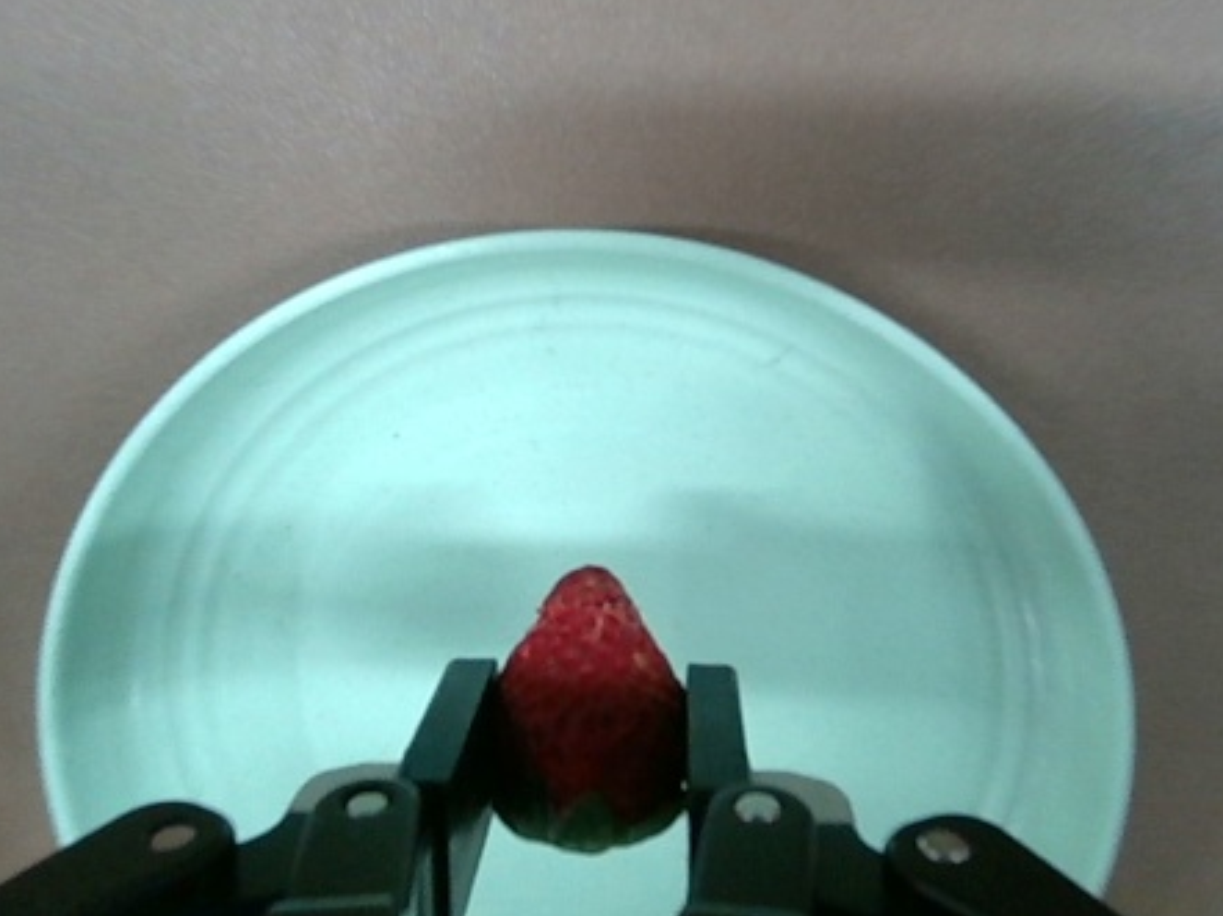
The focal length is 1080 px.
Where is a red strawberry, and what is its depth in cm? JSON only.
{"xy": [585, 684], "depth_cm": 14.6}
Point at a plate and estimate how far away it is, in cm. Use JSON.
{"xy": [590, 408], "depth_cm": 20.2}
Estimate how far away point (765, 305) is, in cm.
18.4
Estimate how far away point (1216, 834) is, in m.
0.226
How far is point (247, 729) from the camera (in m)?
0.213
